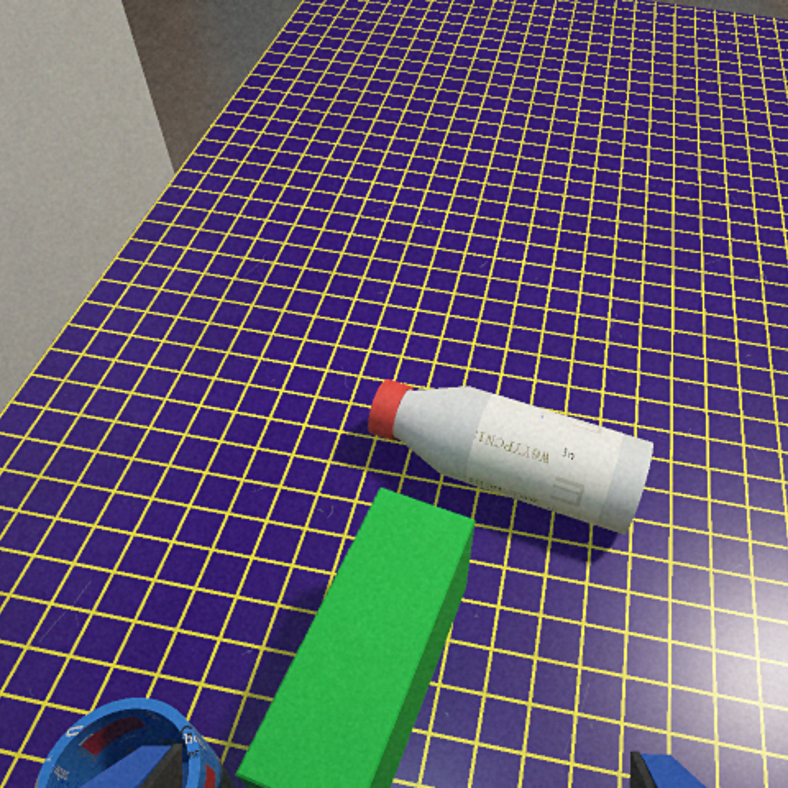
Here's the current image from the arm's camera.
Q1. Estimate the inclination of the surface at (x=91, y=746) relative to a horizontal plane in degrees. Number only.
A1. 90

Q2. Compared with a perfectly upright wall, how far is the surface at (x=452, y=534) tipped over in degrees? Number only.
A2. 90

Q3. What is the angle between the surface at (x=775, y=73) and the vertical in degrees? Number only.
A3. 90

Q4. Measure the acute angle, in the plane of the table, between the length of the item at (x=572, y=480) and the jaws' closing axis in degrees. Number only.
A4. 19

